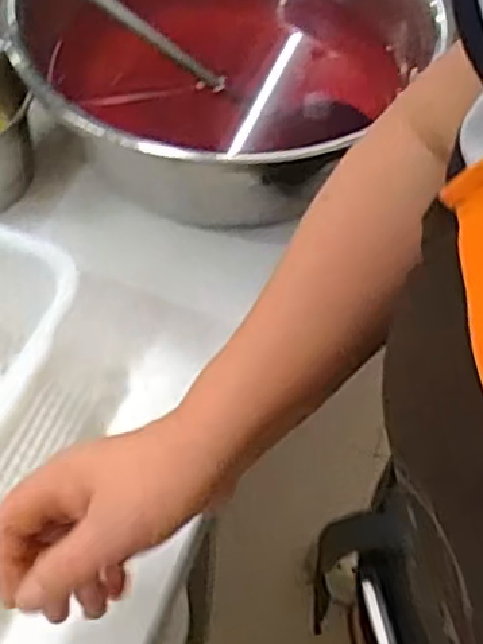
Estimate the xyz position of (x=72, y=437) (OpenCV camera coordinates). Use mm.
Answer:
(-120, 81, 599)

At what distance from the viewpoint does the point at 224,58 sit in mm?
822

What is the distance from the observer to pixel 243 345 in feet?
1.354

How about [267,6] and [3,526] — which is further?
[267,6]

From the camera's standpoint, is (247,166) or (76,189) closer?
(247,166)

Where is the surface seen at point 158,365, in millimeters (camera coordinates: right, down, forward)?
(-65, 33, 654)

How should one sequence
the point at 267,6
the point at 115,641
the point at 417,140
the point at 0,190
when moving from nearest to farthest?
the point at 417,140 < the point at 115,641 < the point at 0,190 < the point at 267,6

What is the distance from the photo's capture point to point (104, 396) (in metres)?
0.604

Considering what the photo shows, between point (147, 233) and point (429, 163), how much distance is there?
1.078ft

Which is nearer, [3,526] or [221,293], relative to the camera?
[3,526]

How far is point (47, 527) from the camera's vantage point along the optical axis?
0.429 metres

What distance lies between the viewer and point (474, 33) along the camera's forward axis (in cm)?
31.0

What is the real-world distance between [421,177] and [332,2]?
17.53 inches

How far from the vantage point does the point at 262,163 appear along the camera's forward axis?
567 mm

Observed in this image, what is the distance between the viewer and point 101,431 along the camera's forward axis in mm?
609

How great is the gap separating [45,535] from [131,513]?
0.206 ft

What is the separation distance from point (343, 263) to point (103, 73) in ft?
1.614

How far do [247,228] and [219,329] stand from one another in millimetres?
90

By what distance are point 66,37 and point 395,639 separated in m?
0.580

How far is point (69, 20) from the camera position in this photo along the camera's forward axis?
0.736 m

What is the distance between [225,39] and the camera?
0.813m

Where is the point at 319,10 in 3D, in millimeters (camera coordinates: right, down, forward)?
(75, -299, 771)

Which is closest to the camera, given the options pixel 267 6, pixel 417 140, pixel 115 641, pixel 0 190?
pixel 417 140
